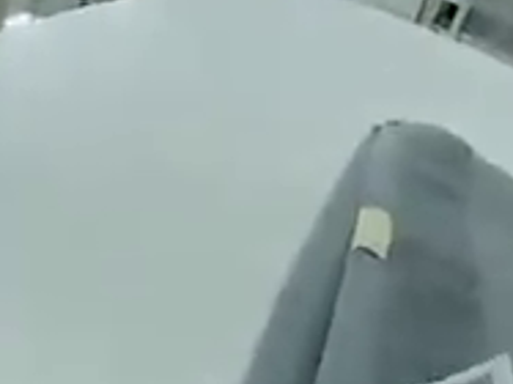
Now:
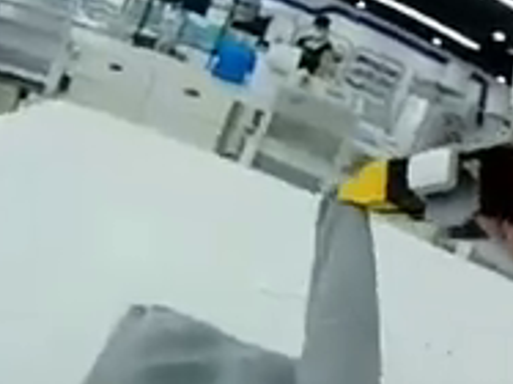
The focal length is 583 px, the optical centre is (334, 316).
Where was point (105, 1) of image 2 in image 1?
out of view
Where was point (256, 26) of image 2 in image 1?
out of view
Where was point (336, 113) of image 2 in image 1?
out of view
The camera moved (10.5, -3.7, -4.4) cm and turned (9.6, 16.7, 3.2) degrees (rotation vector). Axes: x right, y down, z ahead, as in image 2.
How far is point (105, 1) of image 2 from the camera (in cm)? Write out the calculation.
In image 1: out of view, so can't triangulate
Depth ≈ 555.0 cm
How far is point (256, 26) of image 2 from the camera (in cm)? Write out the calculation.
In image 1: out of view, so can't triangulate
Depth ≈ 555.1 cm
